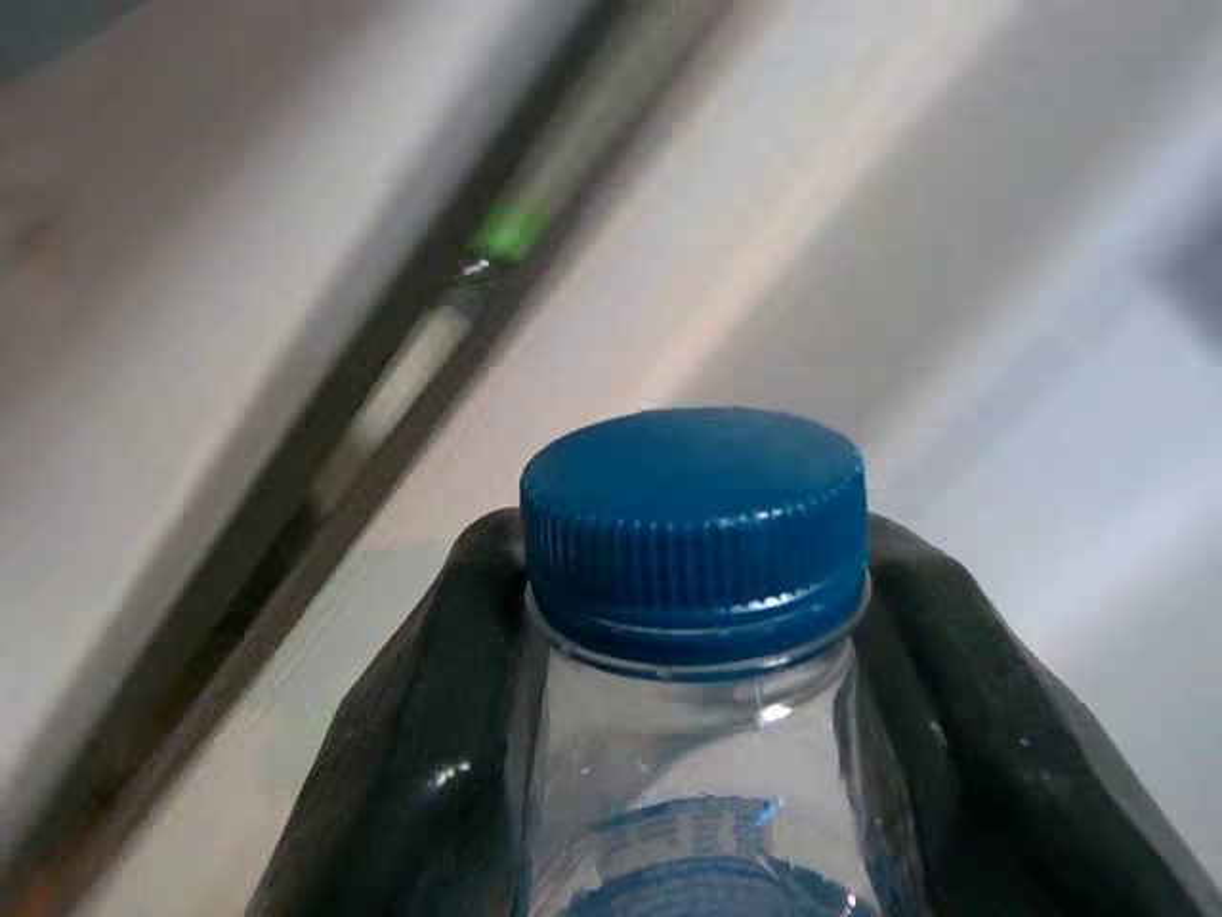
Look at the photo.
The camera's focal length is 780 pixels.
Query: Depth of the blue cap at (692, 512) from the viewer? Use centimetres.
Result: 6.0 cm
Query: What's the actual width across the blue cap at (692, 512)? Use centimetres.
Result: 2.9 cm
